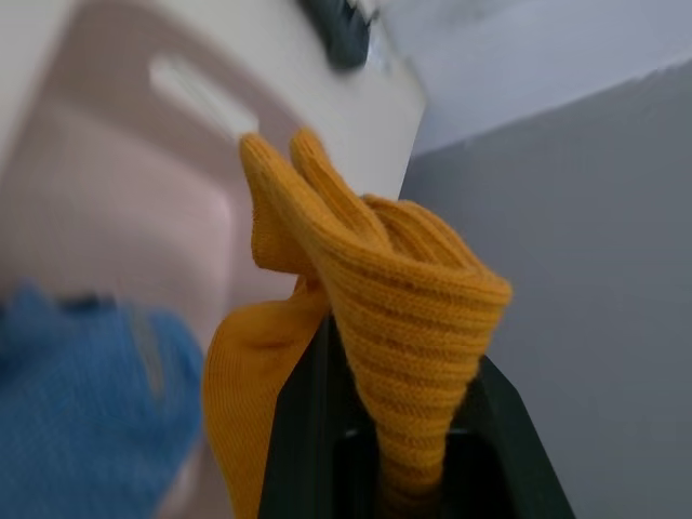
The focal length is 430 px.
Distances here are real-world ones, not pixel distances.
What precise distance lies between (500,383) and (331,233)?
34mm

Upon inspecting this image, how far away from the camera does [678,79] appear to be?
527mm

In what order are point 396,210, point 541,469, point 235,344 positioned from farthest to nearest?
point 235,344 > point 396,210 > point 541,469

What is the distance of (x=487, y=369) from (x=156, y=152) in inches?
10.48

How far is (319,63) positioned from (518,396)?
46.4 cm

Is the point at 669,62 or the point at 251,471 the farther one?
the point at 669,62

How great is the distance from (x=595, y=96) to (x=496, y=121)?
136mm

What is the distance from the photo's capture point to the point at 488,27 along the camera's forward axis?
0.55m

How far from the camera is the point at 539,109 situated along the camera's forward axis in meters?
0.62

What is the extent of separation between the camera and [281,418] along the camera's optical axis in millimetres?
60

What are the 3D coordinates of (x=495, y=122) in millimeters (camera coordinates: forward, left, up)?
(660, -236, 215)

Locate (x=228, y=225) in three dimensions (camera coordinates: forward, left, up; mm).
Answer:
(302, 84, 24)

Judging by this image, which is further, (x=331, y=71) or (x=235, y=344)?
(x=331, y=71)

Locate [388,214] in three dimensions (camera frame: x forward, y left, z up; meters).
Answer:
(0.077, -0.008, 0.008)

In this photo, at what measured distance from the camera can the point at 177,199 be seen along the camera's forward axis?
278mm

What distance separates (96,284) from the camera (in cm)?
21.5

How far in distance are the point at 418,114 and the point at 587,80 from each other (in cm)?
23.6

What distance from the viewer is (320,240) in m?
0.06

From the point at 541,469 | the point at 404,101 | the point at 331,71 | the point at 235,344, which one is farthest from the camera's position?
the point at 404,101

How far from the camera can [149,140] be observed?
0.886ft

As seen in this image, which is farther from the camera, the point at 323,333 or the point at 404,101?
the point at 404,101

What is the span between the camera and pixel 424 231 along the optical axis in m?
0.07

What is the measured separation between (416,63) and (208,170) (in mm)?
429
